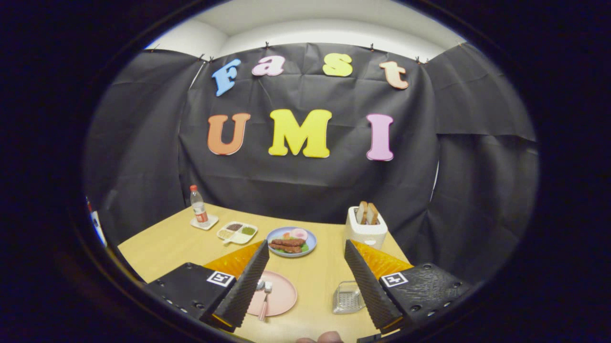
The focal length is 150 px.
Input: Could you estimate how far the drink bottle at column 199, row 206 is from the camera?
Output: 21.0 inches
Input: How far is the wooden table at column 315, row 281 from where the picture was taken?
Output: 13.8 inches
Input: What's the depth to point column 282, row 184?
Output: 33.6 inches
Input: between point column 423, row 168 and point column 249, row 126 which is further from camera
Output: point column 249, row 126
